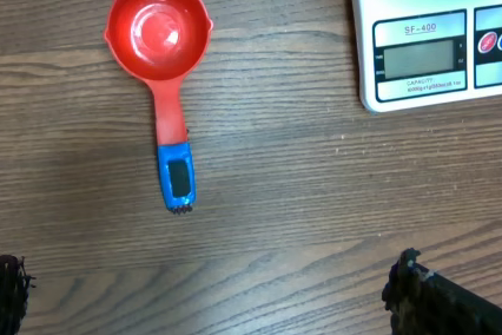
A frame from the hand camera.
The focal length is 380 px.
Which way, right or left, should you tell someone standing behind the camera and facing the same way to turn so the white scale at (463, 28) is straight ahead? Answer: right
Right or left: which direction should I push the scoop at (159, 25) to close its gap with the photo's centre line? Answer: right
